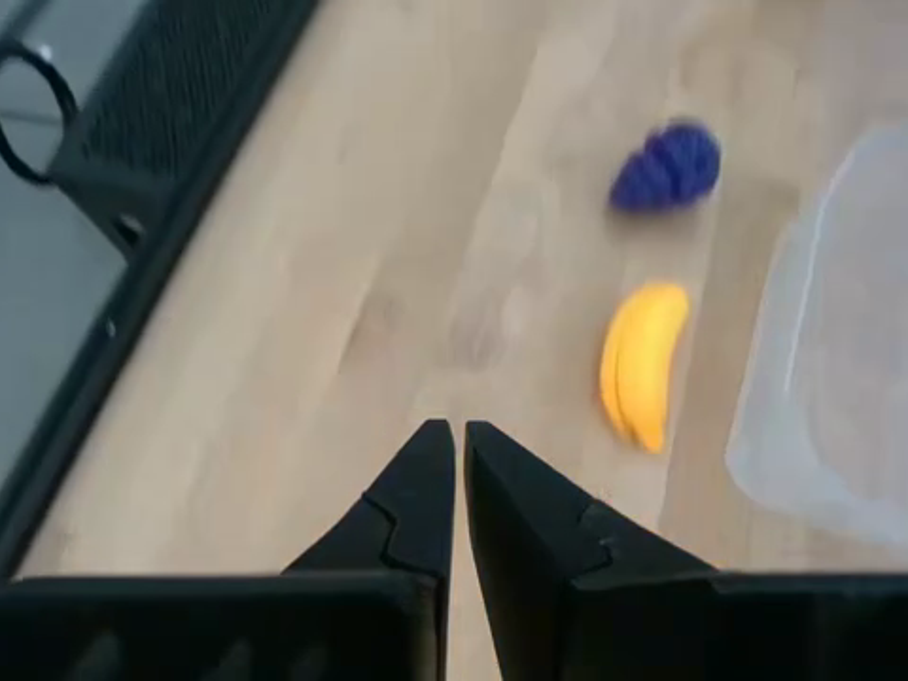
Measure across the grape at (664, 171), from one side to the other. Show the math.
Physical size ≈ 4.4 cm
Edges: (641, 148), (695, 202)
Size in pixels = √((695 − 641)² + (202 − 148)²) = 76 px
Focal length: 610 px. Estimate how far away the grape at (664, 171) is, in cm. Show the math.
Depth = focal length × physical size ÷ size in pixels = 610 × 4.4 ÷ 76 = 35.3 cm
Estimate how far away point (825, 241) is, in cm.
37.1
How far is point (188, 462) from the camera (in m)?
0.321
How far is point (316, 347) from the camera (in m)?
0.345
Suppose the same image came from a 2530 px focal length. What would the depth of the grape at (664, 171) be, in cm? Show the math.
Depth = focal length × physical size ÷ size in pixels = 2530 × 4.4 ÷ 76 = 146.5 cm
